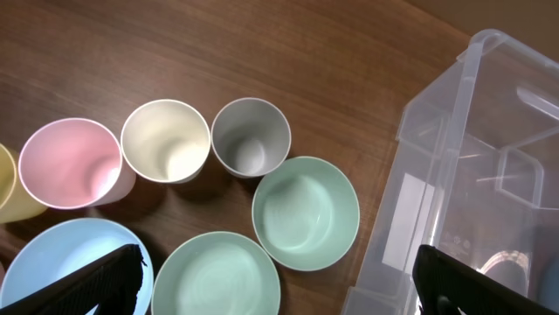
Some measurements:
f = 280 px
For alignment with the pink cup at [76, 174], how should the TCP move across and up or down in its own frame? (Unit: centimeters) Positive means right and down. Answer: (-20.8, 6.9)
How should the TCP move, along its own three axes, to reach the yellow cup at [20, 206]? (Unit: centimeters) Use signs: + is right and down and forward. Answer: (-21.7, 6.8, 12.2)
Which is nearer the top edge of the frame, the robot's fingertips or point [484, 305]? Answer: the robot's fingertips
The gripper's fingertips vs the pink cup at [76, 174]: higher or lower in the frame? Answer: lower
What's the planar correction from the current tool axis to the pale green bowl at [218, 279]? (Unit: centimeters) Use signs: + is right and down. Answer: (-6.6, 18.3)
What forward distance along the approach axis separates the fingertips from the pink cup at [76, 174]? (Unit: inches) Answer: 7.1
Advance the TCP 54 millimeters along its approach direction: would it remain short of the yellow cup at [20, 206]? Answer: yes
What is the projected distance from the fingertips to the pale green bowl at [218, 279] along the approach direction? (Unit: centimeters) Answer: 14.9
